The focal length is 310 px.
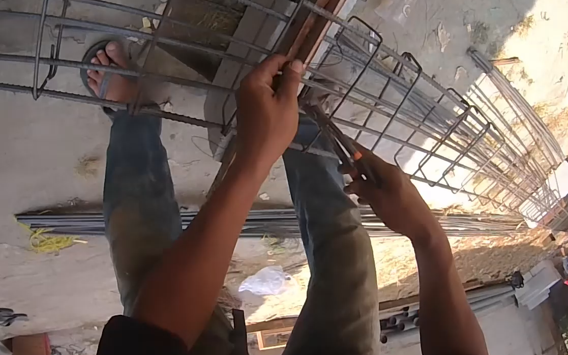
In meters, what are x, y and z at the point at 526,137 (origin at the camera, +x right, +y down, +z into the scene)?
(1.342, -0.236, 1.338)

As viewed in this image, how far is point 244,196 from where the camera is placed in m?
0.33

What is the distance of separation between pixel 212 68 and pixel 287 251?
1075 millimetres

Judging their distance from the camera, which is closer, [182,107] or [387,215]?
[387,215]

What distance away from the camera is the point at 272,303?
200.3 centimetres

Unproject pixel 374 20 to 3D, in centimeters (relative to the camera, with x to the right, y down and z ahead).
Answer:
(24.0, -41.1, 72.6)

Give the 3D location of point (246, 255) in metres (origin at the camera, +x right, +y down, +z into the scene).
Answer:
(-0.174, 0.360, 1.421)

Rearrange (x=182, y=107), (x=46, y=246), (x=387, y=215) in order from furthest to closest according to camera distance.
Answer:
1. (x=46, y=246)
2. (x=182, y=107)
3. (x=387, y=215)

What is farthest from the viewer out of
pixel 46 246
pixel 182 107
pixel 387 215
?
pixel 46 246

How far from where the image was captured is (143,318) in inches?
11.89

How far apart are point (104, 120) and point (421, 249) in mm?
732

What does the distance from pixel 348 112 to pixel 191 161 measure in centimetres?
50.7

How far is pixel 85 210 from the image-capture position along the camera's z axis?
858mm

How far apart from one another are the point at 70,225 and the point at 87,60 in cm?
61.7

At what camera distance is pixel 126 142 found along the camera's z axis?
0.51 m

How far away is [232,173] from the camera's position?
33.7 centimetres

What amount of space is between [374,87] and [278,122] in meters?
0.64

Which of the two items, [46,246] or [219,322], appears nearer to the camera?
[219,322]

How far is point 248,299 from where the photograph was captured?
1.86 m

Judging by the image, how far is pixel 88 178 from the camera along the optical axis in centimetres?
77.0

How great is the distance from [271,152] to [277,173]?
747 mm

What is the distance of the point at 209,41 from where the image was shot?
25.50 inches
